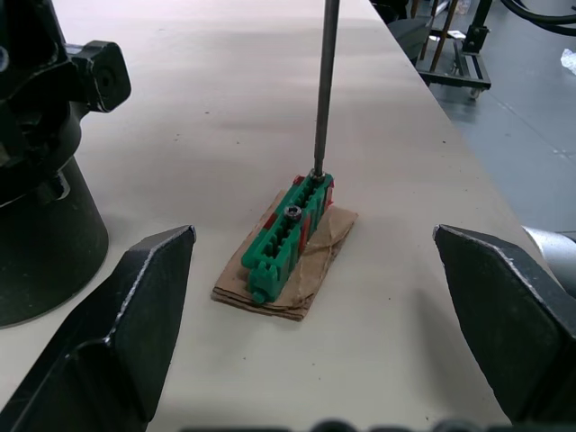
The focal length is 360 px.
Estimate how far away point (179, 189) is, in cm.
13.9
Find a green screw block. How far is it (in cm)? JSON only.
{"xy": [271, 258], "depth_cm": 9.9}
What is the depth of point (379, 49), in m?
0.276
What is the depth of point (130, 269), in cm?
6.8
